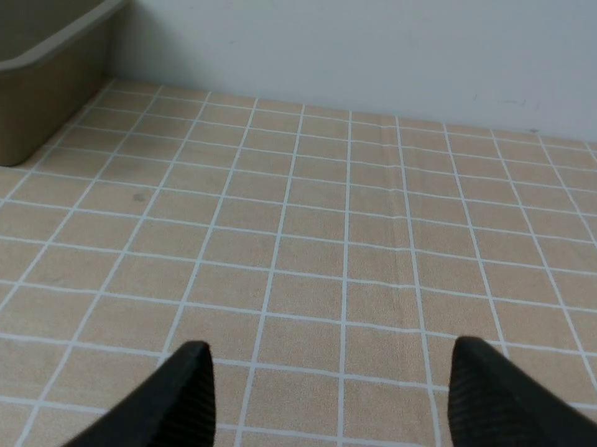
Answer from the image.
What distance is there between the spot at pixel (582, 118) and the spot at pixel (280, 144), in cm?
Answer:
30.5 centimeters
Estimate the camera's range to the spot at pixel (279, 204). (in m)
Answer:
0.428 meters
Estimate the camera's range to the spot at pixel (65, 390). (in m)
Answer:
0.281 meters
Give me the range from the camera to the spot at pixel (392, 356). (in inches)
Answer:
12.5 inches
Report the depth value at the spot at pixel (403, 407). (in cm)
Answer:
28.9 centimeters
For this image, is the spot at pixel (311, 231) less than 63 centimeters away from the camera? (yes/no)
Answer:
yes
